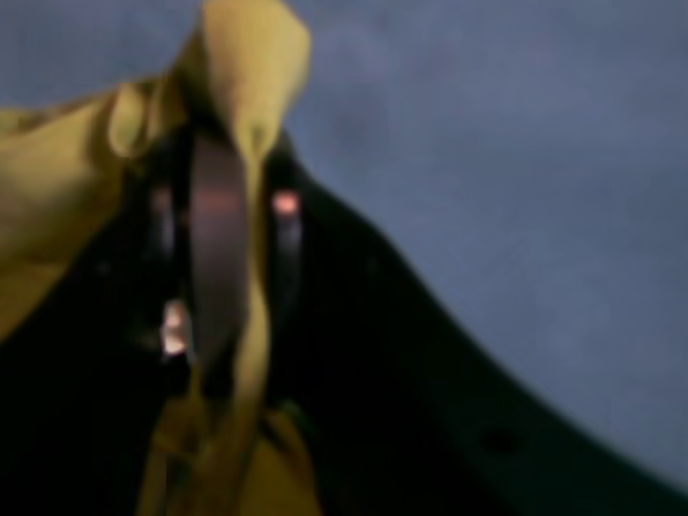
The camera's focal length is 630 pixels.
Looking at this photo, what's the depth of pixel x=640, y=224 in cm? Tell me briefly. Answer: In this image, the depth of pixel x=640, y=224 is roughly 18.0 cm.
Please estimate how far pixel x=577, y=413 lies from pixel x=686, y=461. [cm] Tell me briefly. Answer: The distance separating pixel x=577, y=413 and pixel x=686, y=461 is roughly 2.6 cm.
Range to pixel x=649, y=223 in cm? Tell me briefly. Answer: The camera is separated from pixel x=649, y=223 by 18.0 cm.
